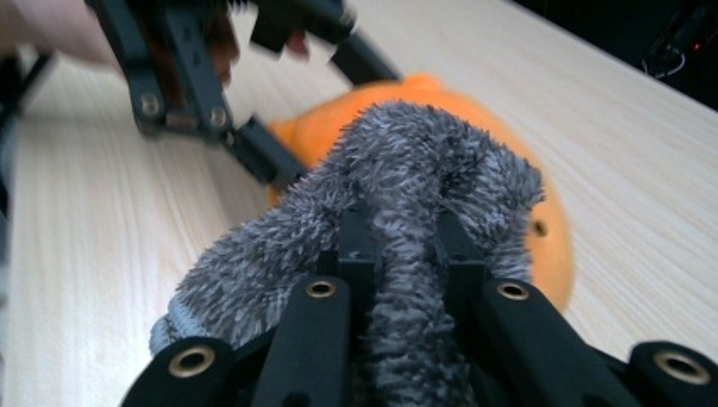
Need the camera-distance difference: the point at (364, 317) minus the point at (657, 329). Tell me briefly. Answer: -12.7 cm.
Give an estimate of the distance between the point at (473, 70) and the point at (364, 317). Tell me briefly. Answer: Roughly 37.3 cm in a straight line.
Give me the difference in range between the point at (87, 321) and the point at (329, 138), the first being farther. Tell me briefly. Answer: Approximately 4.1 cm.
